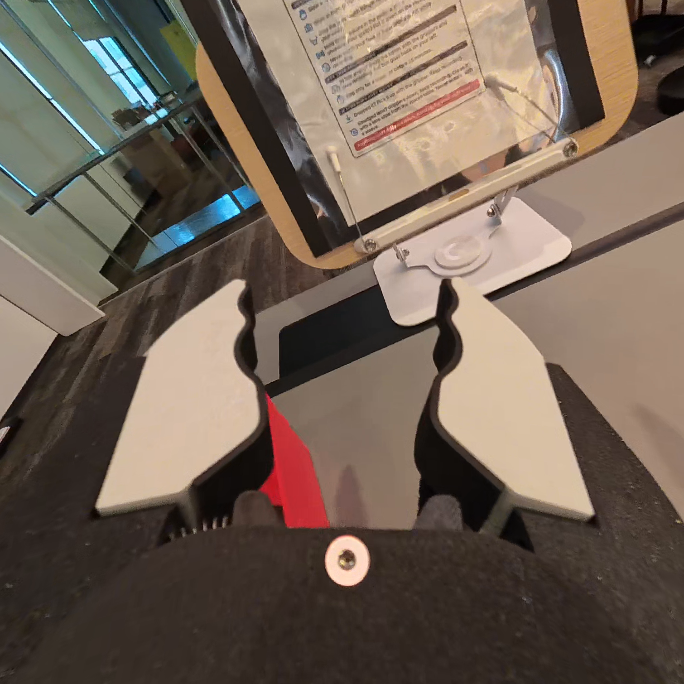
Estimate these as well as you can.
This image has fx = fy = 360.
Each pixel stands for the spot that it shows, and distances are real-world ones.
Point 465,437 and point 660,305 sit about 37.0cm from each other.
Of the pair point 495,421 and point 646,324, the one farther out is point 646,324.
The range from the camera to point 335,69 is 28.4cm.
